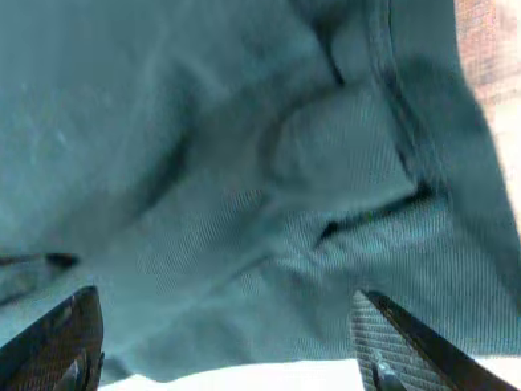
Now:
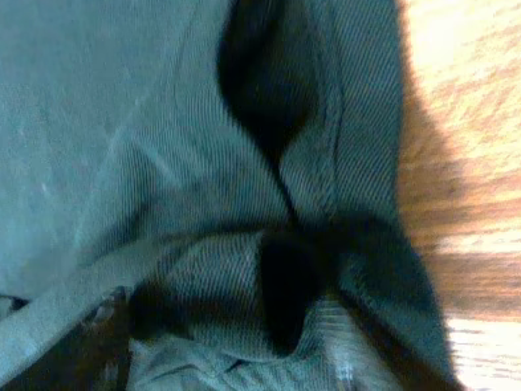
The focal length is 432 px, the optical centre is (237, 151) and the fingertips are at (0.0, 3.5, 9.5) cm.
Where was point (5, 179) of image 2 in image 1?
[10, 140]
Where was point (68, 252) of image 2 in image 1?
[105, 200]
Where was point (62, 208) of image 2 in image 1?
[89, 154]
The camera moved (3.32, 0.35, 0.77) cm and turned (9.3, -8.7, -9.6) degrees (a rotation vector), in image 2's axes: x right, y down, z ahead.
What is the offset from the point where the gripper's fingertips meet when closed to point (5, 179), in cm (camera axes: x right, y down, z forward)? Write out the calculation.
Same point in image 1: (10, 140)
Lens distortion: small
Without the rotation = (10, 140) rotated by (-9.3, 8.7, 9.6) degrees = (86, 178)
Shift in x = 86 - 5 = 81 px
Pixels from centre = 86 - 237 = -151 px
Depth = (focal length · move right - pixels from centre · move ahead) / shift = (432 · 3.32 - (-151) · 0.77) / 81 = (1434.24 - (-116.27)) / 81 = 1550.51 / 81 = 19.1 cm
Right of the camera = (x - centre x) · depth / focal length = (5 - 237) · 19.1 / 432 = -10.3 cm
Down from the camera = (y - centre y) · depth / focal length = (179 - 151) · 19.1 / 432 = 1.2 cm
From the fingertips = (right, down, depth) - fingertips = (-10.3, 1.2, 19.1) - (0.0, 3.5, 9.5) = (-10.3, -2.3, 9.6) cm
Between the fingers? no
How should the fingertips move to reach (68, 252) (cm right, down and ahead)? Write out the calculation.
Same point in image 1: (105, 200)
Lens distortion: small
Without the rotation = (105, 200) rotated by (-9.3, 8.7, 9.6) degrees = (159, 252)
Shift in x = 159 - 68 = 91 px
Pixels from centre = 159 - 237 = -78 px
Depth = (focal length · move right - pixels from centre · move ahead) / shift = (432 · 3.32 - (-78) · 0.77) / 91 = (1434.24 - (-60.06)) / 91 = 1494.3 / 91 = 16.4 cm
Right of the camera = (x - centre x) · depth / focal length = (68 - 237) · 16.4 / 432 = -6.4 cm
Down from the camera = (y - centre y) · depth / focal length = (252 - 151) · 16.4 / 432 = 3.8 cm
From the fingertips = (right, down, depth) - fingertips = (-6.4, 3.8, 16.4) - (0.0, 3.5, 9.5) = (-6.4, 0.3, 6.9) cm
Between the fingers? no
